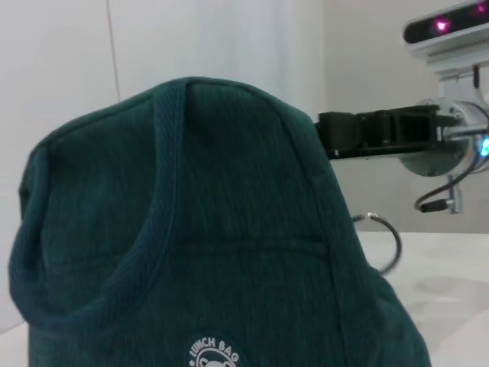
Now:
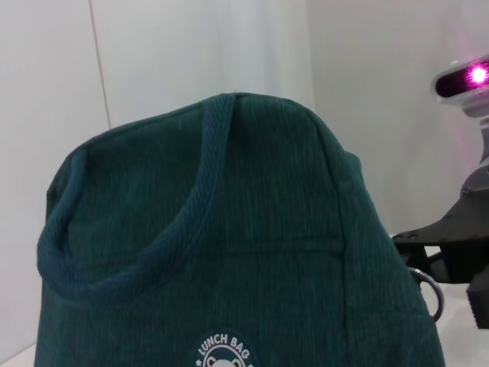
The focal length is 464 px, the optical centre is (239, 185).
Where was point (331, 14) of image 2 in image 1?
[346, 15]
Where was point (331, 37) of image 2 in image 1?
[344, 38]
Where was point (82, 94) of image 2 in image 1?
[96, 78]
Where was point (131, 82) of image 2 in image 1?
[144, 70]
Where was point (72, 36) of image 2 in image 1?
[89, 22]
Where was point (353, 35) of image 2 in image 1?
[367, 36]
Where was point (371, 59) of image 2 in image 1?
[384, 61]
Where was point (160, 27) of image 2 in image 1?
[175, 18]
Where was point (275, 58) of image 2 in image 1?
[287, 55]
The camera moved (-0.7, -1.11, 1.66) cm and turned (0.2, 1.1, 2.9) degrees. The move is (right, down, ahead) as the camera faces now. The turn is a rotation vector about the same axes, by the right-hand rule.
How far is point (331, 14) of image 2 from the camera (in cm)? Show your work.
In image 1: (346, 15)
Lens distortion: small
With the camera's turn undone = (346, 15) rotated by (-0.2, -1.1, -2.9) degrees = (328, 13)
Parallax in x = 328 - 331 = -3 px, too small to triangulate
Estimated depth: about 155.8 cm
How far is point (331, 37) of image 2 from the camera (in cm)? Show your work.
In image 1: (344, 38)
Lens distortion: small
With the camera's turn undone = (344, 38) rotated by (-0.2, -1.1, -2.9) degrees = (327, 35)
Parallax in x = 327 - 331 = -4 px, too small to triangulate
Estimated depth: about 156.9 cm
